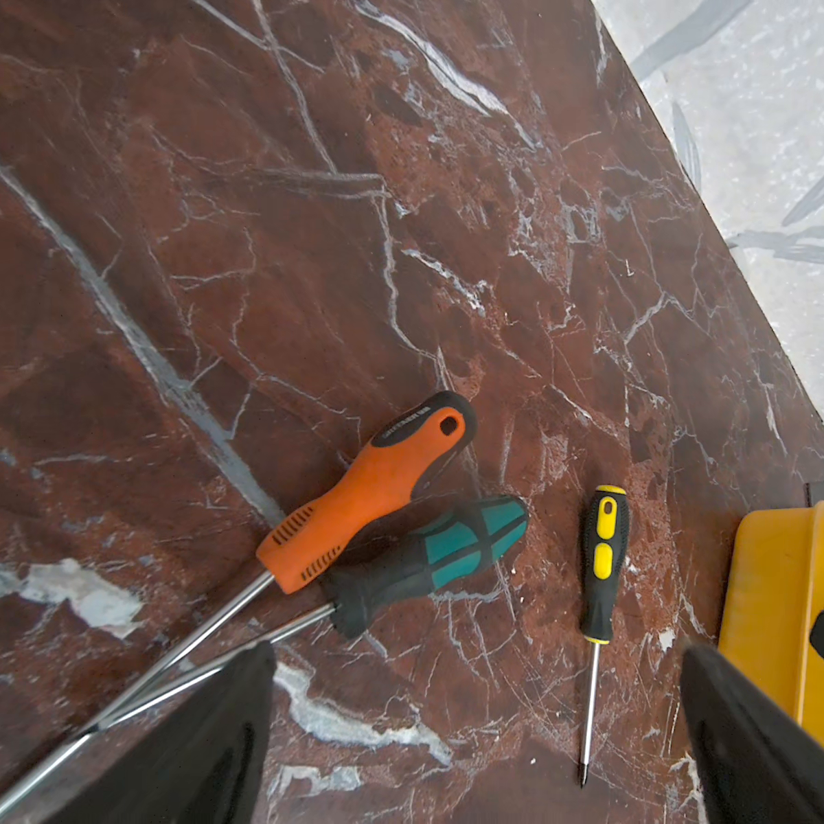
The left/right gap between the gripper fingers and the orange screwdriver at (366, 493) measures 4 centimeters to the left.
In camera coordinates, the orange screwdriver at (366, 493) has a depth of 18 centimeters.
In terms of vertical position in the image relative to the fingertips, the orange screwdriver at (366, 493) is further up.
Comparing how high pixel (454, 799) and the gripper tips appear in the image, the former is lower.
